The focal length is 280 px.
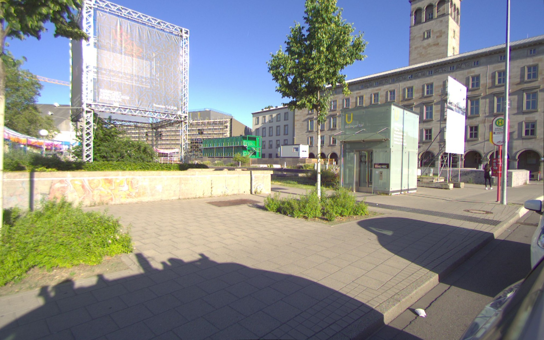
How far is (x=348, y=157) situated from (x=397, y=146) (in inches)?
98.1

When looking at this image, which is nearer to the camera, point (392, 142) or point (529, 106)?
point (392, 142)

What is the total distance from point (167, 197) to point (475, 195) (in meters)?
14.5

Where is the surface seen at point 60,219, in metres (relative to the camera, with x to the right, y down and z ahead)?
(-3.07, 0.74, 4.16)

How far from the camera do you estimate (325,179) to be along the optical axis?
64.1 ft

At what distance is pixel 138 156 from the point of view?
50.9 ft

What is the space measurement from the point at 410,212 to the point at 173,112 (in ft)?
42.8

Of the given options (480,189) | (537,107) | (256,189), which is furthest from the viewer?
(537,107)

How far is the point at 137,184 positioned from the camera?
28.1 feet

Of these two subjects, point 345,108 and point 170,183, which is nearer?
point 170,183

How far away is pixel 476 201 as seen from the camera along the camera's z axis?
11.2 meters

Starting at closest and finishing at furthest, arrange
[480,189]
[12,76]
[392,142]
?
[12,76], [392,142], [480,189]

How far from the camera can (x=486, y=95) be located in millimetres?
46557

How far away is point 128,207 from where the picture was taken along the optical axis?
7.63 m

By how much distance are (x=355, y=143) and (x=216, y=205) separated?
909 centimetres

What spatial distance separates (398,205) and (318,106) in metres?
4.36

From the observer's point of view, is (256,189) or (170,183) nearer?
(170,183)

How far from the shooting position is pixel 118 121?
18.4 meters

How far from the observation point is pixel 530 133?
4473 centimetres

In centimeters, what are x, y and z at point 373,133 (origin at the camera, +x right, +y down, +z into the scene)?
(501, -150, 1336)

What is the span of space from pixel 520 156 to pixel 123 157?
5468 centimetres

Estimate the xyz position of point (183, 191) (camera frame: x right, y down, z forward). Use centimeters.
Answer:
(-288, 82, 953)

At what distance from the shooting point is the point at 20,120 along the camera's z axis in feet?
180
